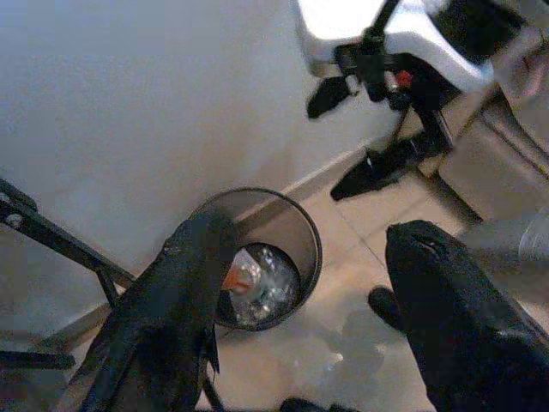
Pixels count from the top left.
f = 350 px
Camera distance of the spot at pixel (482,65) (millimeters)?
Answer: 167
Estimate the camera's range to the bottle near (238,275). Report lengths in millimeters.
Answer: 803
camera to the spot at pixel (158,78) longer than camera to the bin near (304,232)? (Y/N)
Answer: N
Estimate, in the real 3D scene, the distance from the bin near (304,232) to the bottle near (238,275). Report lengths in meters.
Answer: 0.198
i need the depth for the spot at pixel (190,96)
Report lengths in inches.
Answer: 18.3
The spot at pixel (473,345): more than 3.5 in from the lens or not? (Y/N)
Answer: N
